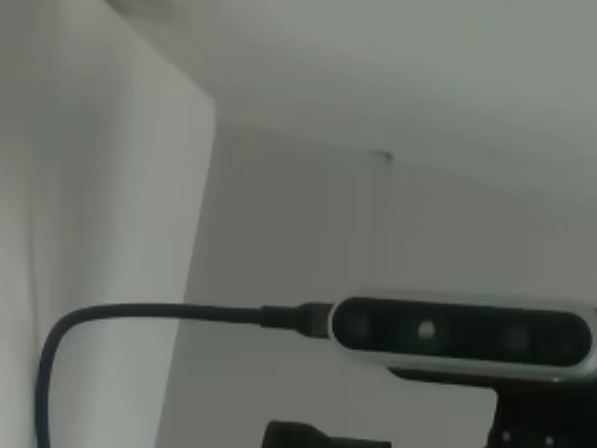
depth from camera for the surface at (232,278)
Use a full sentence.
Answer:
The z-distance from the camera to the surface at (232,278) is 1.49m.
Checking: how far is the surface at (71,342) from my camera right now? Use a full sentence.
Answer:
The camera sees the surface at (71,342) at a depth of 0.61m.
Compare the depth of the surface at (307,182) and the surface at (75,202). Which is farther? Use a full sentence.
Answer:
Out of the surface at (307,182) and the surface at (75,202), the one further from the camera is the surface at (307,182).
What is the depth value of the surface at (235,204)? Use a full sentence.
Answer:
The camera sees the surface at (235,204) at a depth of 1.50m.
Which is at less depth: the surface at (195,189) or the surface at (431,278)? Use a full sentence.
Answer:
Between the surface at (195,189) and the surface at (431,278), the one more in the foreground is the surface at (195,189).
